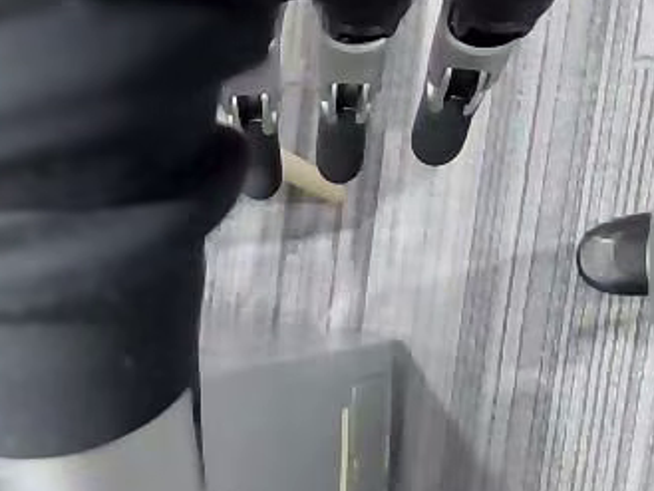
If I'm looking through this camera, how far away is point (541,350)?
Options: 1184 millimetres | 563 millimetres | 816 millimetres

563 millimetres

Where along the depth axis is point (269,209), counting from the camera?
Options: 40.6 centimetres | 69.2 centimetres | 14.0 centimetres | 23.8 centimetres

69.2 centimetres

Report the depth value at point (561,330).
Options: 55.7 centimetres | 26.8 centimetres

55.7 centimetres

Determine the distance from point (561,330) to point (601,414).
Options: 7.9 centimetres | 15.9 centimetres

7.9 centimetres

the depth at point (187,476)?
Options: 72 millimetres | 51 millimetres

72 millimetres

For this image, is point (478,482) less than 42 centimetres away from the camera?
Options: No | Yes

No

